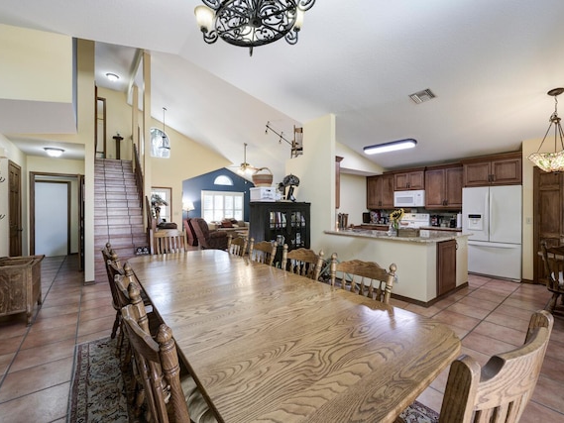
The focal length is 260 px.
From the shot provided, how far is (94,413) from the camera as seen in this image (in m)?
1.58

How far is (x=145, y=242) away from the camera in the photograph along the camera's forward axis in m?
4.73

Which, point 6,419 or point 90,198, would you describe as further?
point 90,198

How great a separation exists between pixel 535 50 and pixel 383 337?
312cm

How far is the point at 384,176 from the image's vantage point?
6.04 meters

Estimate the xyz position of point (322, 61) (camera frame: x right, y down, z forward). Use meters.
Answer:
(0.49, -1.77, 3.07)

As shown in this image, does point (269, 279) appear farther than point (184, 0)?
No

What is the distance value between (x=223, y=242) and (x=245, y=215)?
3.55 metres

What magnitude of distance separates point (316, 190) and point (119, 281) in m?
3.19

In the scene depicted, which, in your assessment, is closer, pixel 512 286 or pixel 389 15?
pixel 389 15

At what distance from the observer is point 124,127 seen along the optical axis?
301 inches

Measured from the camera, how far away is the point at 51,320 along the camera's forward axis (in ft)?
9.46

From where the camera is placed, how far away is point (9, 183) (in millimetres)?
3978

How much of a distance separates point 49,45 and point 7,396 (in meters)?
3.22

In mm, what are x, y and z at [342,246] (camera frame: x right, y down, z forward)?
(918, 522, 3882)

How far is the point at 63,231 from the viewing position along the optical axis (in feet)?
21.8

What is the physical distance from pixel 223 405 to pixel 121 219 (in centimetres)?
511

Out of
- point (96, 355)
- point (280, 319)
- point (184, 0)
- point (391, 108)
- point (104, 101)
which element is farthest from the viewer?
point (104, 101)

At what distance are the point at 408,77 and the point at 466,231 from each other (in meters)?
3.11

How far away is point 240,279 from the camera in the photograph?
5.99ft

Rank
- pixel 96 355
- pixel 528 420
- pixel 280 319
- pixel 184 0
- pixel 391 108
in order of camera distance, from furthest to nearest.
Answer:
1. pixel 391 108
2. pixel 184 0
3. pixel 96 355
4. pixel 528 420
5. pixel 280 319

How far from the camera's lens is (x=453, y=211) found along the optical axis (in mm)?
5271

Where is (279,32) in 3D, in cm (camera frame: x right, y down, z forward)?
(-2, -120, 174)
